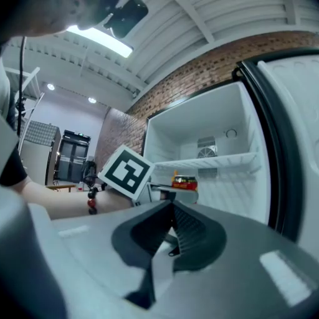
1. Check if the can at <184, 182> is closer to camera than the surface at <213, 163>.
Yes
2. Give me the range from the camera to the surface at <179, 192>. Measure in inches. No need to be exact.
7 inches
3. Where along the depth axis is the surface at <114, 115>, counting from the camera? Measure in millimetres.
3212 millimetres
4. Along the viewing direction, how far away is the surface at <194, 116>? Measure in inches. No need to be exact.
13 inches
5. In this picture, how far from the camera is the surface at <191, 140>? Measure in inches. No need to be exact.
19 inches
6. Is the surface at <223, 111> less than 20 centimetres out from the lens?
No
